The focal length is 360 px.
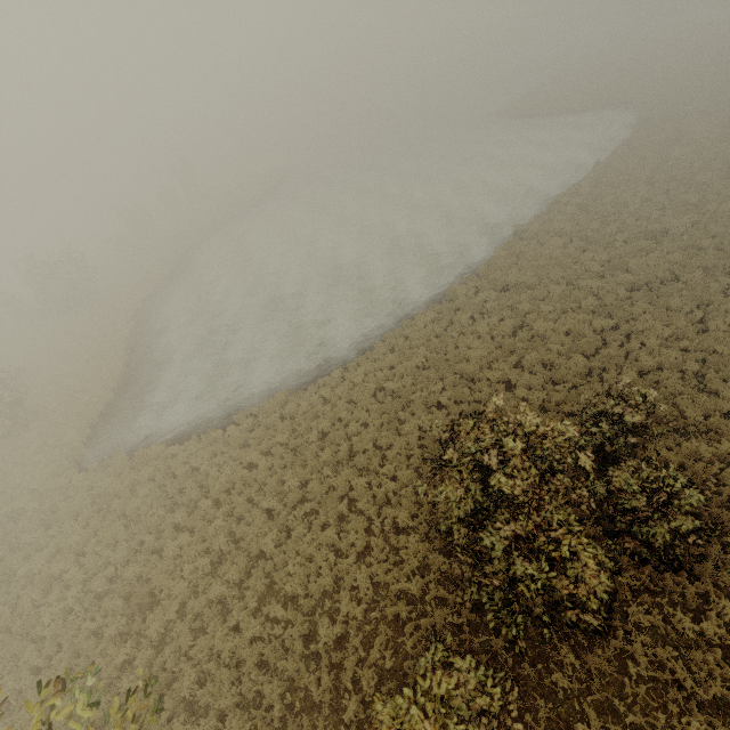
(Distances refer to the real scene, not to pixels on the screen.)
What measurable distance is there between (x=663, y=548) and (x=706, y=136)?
105ft

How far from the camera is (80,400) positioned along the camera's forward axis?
2222 cm

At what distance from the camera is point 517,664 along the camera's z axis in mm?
8336

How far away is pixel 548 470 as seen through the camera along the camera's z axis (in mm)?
7246

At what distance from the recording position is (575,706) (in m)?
7.62

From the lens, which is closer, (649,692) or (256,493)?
(649,692)

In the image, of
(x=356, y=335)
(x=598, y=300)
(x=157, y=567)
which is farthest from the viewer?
(x=356, y=335)

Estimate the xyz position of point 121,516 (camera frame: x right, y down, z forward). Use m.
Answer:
(-9.92, 6.16, 14.87)

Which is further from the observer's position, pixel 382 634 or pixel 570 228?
pixel 570 228

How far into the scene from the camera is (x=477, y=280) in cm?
2009

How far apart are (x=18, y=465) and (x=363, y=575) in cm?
2034

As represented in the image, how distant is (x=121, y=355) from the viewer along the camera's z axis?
25500 millimetres

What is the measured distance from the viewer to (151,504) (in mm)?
14656

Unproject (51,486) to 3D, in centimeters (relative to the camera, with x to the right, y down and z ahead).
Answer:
(-1434, 556, 1672)

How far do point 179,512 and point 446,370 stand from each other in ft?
38.5

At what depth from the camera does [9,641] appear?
11.7 meters

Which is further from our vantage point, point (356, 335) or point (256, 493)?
point (356, 335)

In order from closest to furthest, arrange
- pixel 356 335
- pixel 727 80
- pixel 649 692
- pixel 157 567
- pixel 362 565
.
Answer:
pixel 649 692
pixel 362 565
pixel 157 567
pixel 356 335
pixel 727 80
